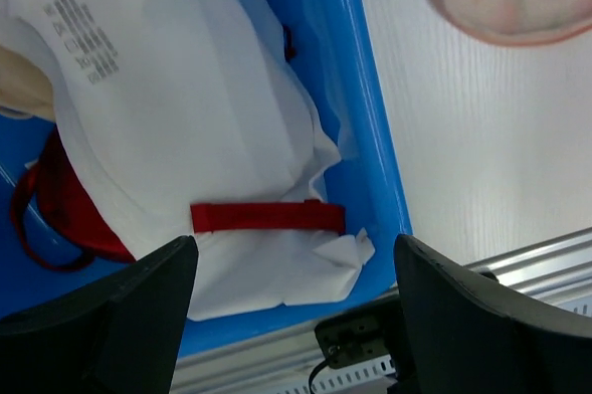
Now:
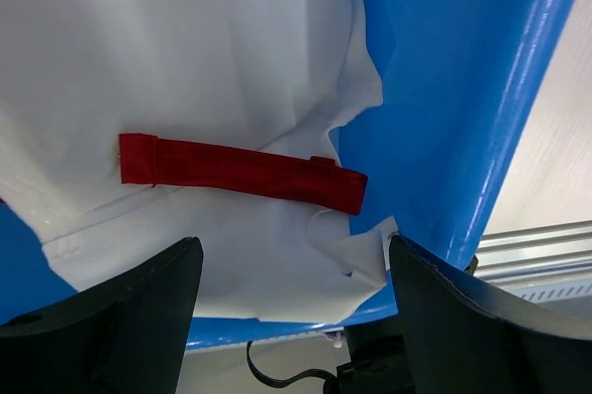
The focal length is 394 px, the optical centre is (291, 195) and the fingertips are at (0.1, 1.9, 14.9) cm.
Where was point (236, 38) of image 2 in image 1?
[245, 140]
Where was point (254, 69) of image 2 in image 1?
[261, 156]
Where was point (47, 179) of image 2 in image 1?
[157, 241]
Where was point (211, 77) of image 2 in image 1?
[237, 165]
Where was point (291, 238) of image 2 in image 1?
[300, 251]
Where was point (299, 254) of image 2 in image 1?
[306, 260]
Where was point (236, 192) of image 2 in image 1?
[262, 229]
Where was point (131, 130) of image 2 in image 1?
[197, 202]
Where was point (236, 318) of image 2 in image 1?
[271, 307]
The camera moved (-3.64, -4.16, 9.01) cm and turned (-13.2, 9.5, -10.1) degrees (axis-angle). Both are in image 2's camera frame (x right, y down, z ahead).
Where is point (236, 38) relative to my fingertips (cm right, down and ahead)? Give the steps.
Same point in image 1: (245, 140)
Lens distortion: small
Corrected for the turn = (245, 140) rotated by (13.2, -9.5, 10.1) degrees = (192, 25)
Disparity in x = 192 - 236 = -44 px
Pixels from centre = 192 - 291 = -99 px
Depth = (focal length * move right - pixels from centre * move ahead) / disparity = (394 * (-3.64) - (-99) * 9.01) / (-44) = (-1434.16 - (-891.99)) / (-44) = -542.17 / (-44) = 12.3 cm
Right of the camera = (x - centre x) * depth / focal length = (236 - 291) * 12.3 / 394 = -1.7 cm
Down from the camera = (y - centre y) * depth / focal length = (38 - 195) * 12.3 / 394 = -4.9 cm
From the fingertips = (right, down, depth) - fingertips = (-1.7, -4.9, 12.3) - (0.1, 1.9, 14.9) = (-1.8, -6.8, -2.6) cm
If I closed now, would that point be between the fingertips? no
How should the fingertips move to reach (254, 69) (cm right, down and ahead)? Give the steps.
Same point in image 1: (261, 156)
Lens distortion: small
Corrected for the turn = (261, 156) rotated by (13.2, -9.5, 10.1) degrees = (207, 47)
Disparity in x = 207 - 254 = -47 px
Pixels from centre = 207 - 291 = -84 px
Depth = (focal length * move right - pixels from centre * move ahead) / disparity = (394 * (-3.64) - (-84) * 9.01) / (-47) = (-1434.16 - (-756.84)) / (-47) = -677.32 / (-47) = 14.4 cm
Right of the camera = (x - centre x) * depth / focal length = (254 - 291) * 14.4 / 394 = -1.4 cm
Down from the camera = (y - centre y) * depth / focal length = (69 - 195) * 14.4 / 394 = -4.6 cm
From the fingertips = (right, down, depth) - fingertips = (-1.4, -4.6, 14.4) - (0.1, 1.9, 14.9) = (-1.5, -6.5, -0.5) cm
If I closed now, would that point be between the fingertips? no
